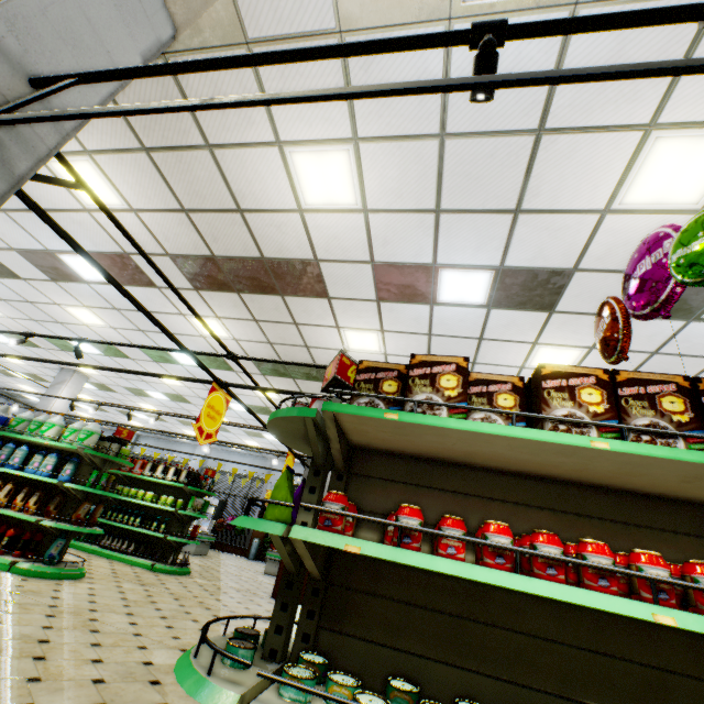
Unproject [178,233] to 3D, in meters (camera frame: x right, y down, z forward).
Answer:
(-2.71, -1.85, 5.52)

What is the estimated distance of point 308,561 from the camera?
1717mm

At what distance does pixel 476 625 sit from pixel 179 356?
986cm

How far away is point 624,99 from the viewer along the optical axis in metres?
2.97

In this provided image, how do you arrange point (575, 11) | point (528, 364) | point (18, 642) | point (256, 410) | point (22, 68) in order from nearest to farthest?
point (22, 68)
point (575, 11)
point (18, 642)
point (528, 364)
point (256, 410)

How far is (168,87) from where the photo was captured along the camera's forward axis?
3637 millimetres

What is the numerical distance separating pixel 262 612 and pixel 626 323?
7.49 metres

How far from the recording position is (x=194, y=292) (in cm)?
686

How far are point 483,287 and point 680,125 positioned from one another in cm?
253

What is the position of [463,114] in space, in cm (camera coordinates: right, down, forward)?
(105, -223, 331)

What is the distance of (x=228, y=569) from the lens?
38.5 feet

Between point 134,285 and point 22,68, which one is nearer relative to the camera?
point 22,68

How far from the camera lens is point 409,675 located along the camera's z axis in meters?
1.69

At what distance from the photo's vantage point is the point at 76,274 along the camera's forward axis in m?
7.18

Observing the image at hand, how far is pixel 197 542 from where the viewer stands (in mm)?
9031

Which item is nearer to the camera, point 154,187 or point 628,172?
point 628,172

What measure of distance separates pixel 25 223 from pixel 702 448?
8.87m

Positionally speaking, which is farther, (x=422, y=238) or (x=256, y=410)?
(x=256, y=410)

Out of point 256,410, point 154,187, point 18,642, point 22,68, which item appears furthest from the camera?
point 256,410

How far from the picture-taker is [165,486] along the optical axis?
32.3 feet

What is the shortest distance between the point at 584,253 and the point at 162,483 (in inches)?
429

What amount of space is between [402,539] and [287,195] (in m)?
4.21

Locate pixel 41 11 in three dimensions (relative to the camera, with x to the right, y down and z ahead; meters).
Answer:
(-1.91, -2.09, 2.16)
